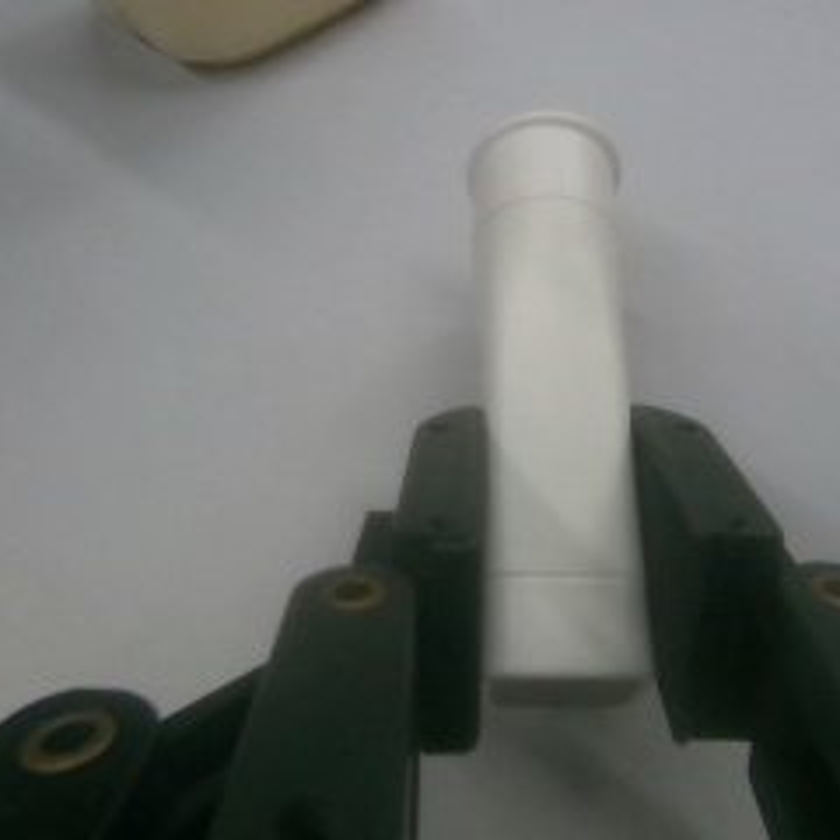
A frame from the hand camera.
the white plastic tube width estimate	16 mm
